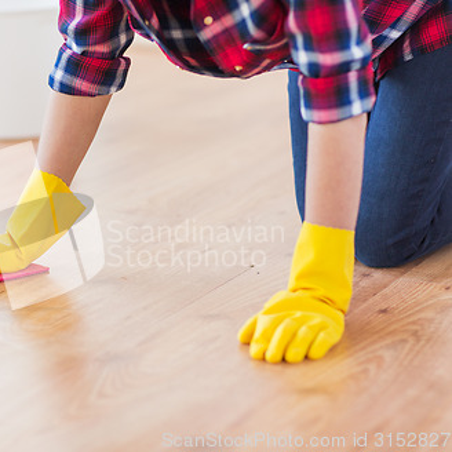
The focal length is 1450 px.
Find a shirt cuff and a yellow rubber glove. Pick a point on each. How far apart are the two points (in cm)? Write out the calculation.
Shirt cuff: at (87, 73), depth ~ 187.7 cm
Yellow rubber glove: at (19, 234), depth ~ 193.0 cm
Gap across the image ~ 22.8 cm
Depth gap = 193.0 - 187.7 = 5.3 cm
Straight-line distance = sqrt(gap across the image**2 + depth gap**2) = sqrt(22.8**2 + 5.3**2) = 23.4 cm
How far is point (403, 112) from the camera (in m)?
1.922
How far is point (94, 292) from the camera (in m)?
1.886
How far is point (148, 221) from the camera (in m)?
2.158
